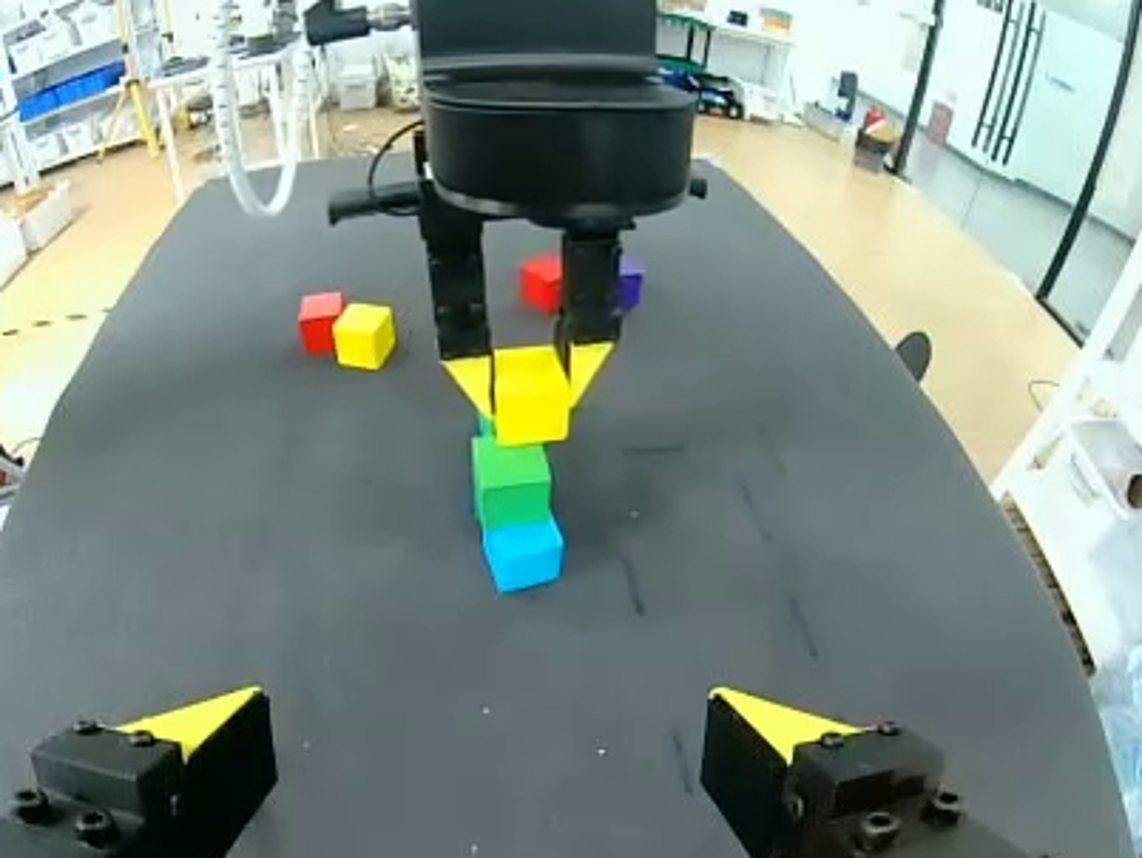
From the image, the width of the yellow cube @ (532,396) is estimated at 31 mm.
